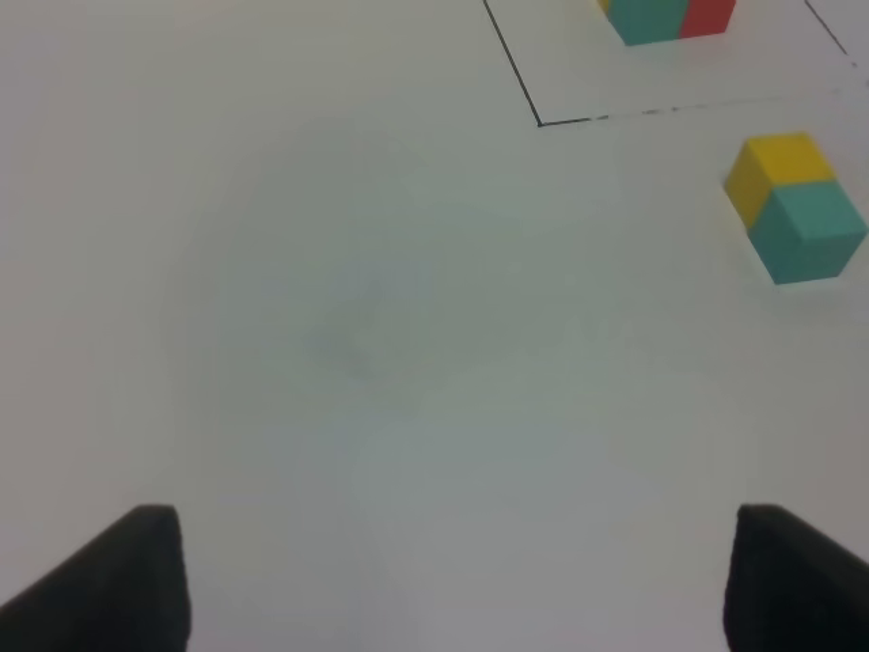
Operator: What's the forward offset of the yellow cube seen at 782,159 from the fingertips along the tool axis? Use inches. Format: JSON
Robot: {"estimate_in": 14.5}
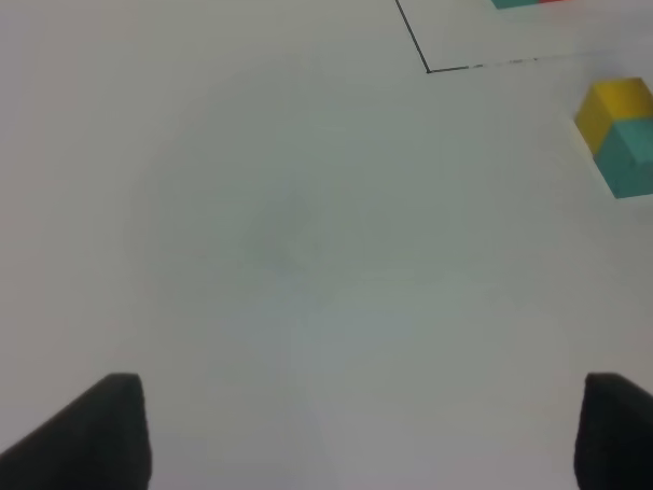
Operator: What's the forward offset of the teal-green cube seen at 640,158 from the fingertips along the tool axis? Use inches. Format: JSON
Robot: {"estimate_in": 12.6}
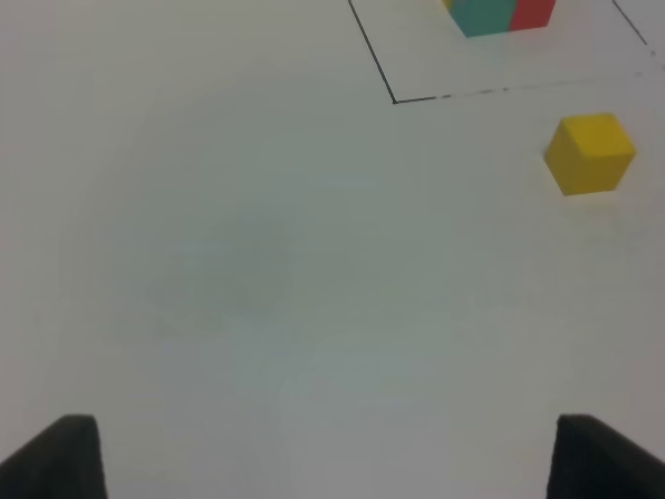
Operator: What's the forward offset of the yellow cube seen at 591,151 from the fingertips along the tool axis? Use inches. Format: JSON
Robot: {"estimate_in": 13.8}
